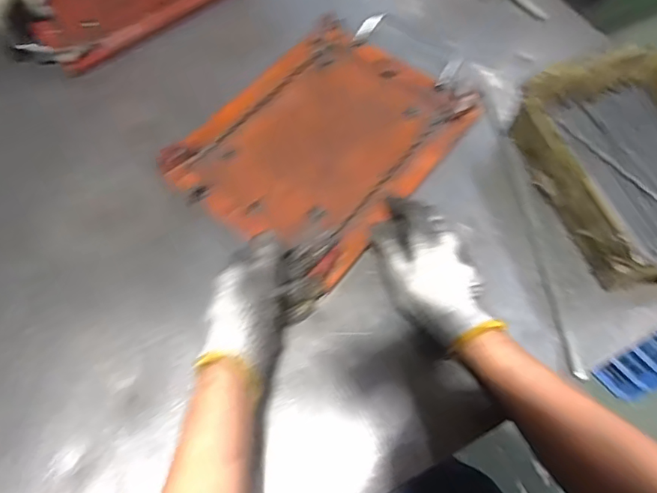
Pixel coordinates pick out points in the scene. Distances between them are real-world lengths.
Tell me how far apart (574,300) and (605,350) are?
54 millimetres

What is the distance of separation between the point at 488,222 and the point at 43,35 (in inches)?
23.87

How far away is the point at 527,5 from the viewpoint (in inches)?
27.96

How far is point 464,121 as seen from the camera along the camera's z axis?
59.0cm

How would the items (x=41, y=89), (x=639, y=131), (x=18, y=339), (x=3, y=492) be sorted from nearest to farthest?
(x=3, y=492) < (x=18, y=339) < (x=639, y=131) < (x=41, y=89)

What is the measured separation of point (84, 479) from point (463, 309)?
1.189 feet

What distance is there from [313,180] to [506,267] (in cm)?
22.5

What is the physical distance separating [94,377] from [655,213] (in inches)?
22.47

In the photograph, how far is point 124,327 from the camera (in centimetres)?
50.1

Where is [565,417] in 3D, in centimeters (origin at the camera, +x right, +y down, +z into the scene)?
(18.1, 13.1, 38.6)

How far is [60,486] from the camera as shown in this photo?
0.435 meters

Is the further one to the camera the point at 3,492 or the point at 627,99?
the point at 627,99

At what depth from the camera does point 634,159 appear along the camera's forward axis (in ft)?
1.749

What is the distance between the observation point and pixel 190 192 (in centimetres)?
55.4

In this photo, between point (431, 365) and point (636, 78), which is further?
point (636, 78)

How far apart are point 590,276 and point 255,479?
0.380 meters

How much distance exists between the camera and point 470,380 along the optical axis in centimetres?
47.1

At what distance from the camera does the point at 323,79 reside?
2.054 ft

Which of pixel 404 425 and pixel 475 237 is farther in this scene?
pixel 475 237

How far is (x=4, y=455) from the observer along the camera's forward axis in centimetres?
44.4

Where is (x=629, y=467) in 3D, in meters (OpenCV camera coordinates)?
(0.212, 0.156, 0.355)

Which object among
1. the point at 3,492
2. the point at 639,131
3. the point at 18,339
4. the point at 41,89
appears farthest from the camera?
the point at 41,89

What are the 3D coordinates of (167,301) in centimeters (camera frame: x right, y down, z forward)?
(-16.2, 5.5, 50.9)
